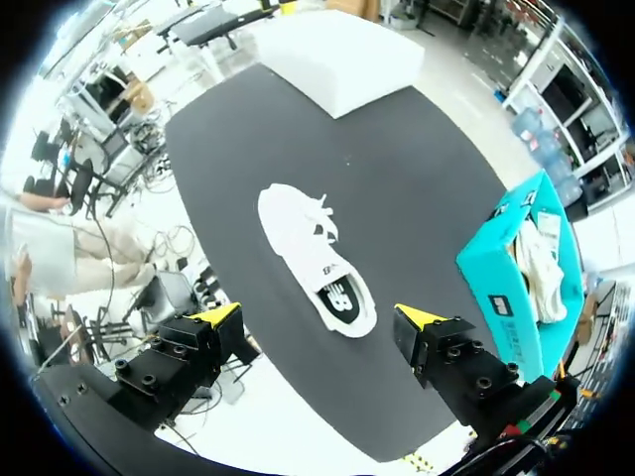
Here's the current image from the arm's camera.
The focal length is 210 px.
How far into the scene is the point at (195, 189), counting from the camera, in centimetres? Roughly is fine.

Roughly 42 cm.

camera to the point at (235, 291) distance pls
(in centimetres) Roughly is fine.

Roughly 37 cm.

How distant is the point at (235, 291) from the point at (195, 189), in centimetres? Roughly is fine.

Roughly 25 cm.

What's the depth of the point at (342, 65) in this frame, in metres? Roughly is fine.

Roughly 0.31 m.

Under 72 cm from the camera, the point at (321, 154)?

Yes.

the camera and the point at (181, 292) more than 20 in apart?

Yes.

